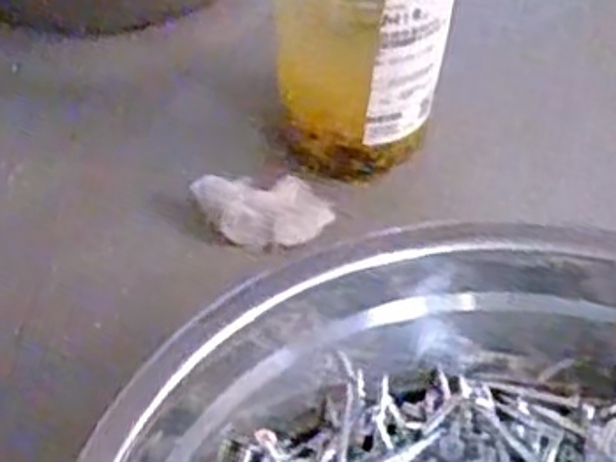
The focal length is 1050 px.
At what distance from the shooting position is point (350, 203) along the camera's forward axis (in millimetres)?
432

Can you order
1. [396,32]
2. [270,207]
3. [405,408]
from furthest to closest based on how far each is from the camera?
[270,207] → [396,32] → [405,408]

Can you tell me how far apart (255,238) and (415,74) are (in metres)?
0.090

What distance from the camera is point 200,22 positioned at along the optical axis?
52.7cm

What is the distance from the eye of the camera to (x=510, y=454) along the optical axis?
0.314 meters

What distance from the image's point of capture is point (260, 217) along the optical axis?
0.419 meters

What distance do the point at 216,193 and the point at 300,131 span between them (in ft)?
0.149

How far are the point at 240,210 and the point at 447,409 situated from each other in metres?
0.126

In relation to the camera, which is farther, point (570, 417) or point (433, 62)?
point (433, 62)

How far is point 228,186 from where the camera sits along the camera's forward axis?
41.6cm

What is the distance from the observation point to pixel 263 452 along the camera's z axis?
312 mm

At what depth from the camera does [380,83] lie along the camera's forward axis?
0.404 metres

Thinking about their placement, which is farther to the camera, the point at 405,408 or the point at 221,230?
the point at 221,230

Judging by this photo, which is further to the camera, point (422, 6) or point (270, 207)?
point (270, 207)

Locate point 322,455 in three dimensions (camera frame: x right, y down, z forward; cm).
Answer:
(0.4, 6.6, 31.5)

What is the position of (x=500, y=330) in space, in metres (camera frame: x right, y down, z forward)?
(0.065, 0.034, 0.365)

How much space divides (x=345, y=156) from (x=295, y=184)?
0.024 meters

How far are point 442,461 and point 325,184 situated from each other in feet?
0.481

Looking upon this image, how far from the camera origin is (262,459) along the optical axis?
0.311 m

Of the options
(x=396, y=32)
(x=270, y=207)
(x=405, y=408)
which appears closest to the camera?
(x=405, y=408)

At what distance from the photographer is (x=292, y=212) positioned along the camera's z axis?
424 mm

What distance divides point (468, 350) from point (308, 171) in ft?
0.353

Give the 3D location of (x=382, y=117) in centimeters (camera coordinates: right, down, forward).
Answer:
(2.9, -4.5, 41.6)
